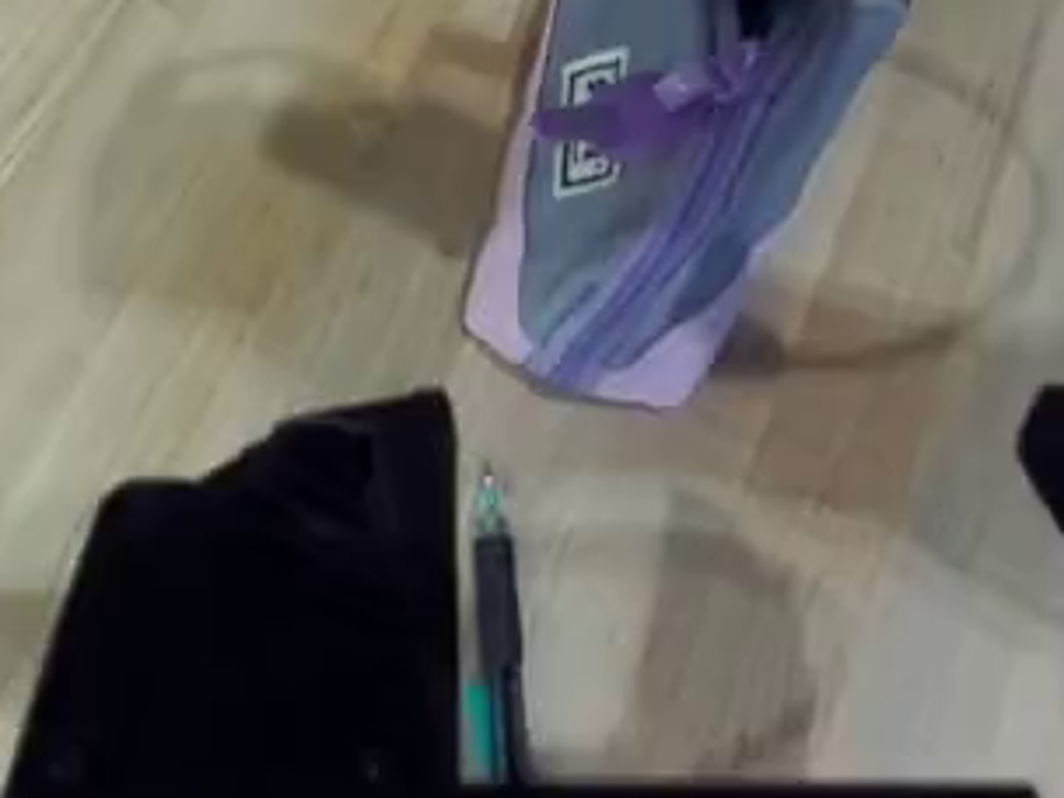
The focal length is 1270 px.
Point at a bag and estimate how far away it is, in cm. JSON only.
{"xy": [666, 145], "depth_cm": 30.5}
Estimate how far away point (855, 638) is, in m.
0.360
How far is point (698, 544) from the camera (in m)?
0.362
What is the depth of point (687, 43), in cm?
31.5
